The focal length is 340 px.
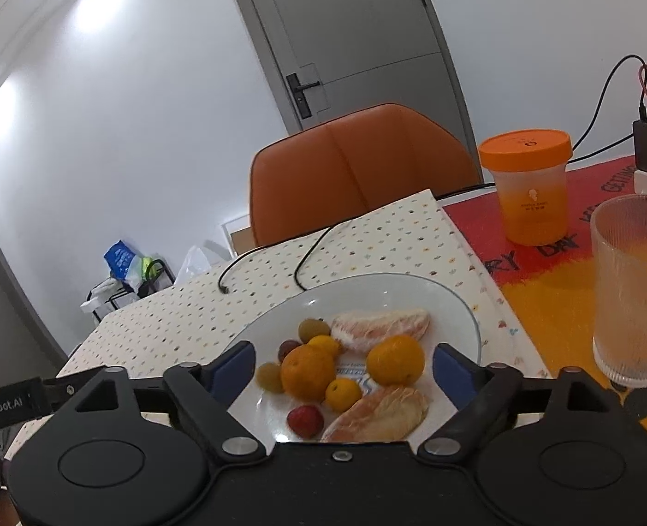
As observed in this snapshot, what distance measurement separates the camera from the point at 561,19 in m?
0.53

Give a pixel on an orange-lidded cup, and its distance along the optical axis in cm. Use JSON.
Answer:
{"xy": [527, 186], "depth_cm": 28.3}

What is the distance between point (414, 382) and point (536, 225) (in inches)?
8.41

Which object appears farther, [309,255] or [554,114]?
[554,114]

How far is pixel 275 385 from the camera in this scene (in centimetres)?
25.5

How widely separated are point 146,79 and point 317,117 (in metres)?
0.97

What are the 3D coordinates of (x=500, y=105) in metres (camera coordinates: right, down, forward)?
(0.687, -0.626, 1.127)

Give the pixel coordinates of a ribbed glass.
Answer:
(646, 291)

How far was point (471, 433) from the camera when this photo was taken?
0.06 meters

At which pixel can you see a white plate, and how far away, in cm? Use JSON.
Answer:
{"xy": [453, 305], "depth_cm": 23.1}

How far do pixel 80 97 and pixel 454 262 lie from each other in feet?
7.23

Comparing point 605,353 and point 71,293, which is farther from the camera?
point 71,293

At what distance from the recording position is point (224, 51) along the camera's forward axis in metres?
1.43

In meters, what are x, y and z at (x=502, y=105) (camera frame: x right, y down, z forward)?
(0.690, -0.617, 1.110)

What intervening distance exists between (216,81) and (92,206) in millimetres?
1118

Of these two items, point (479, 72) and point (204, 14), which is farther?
point (204, 14)

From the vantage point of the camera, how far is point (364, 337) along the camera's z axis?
253 millimetres

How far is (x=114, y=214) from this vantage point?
183.0cm

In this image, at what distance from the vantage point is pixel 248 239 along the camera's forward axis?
180.6 cm

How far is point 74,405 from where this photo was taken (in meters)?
0.06

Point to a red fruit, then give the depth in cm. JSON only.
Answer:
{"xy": [305, 421], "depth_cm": 20.7}
